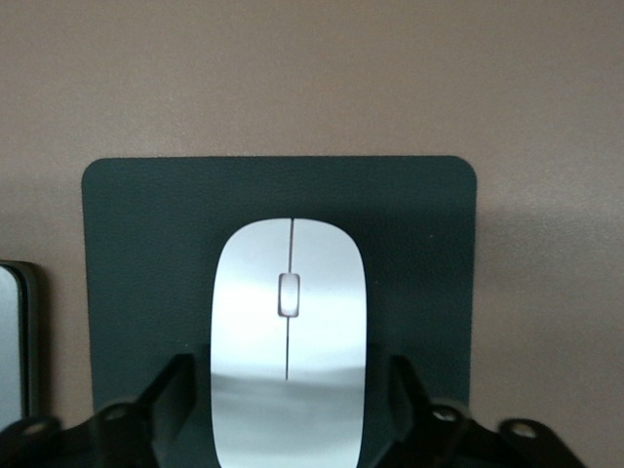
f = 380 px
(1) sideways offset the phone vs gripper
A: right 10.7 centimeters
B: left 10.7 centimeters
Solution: B: left 10.7 centimeters
